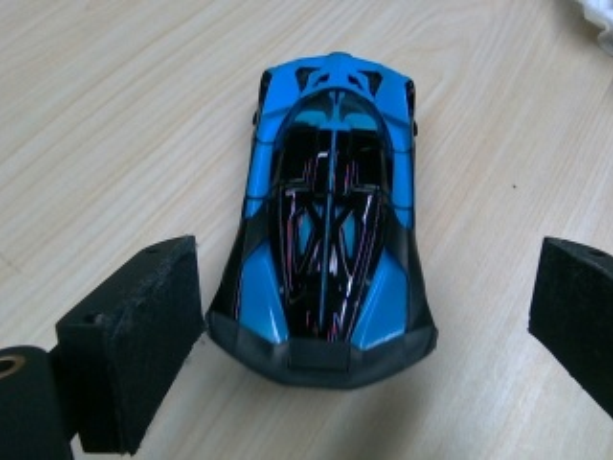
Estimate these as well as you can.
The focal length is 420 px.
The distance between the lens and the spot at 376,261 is 135mm.
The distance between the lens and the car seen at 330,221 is 139mm.
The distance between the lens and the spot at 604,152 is 185mm.
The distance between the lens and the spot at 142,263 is 84mm.
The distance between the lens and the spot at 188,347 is 90mm.
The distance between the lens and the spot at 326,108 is 168mm.
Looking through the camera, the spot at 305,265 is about 133mm away.
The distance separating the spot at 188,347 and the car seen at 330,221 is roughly 65mm.
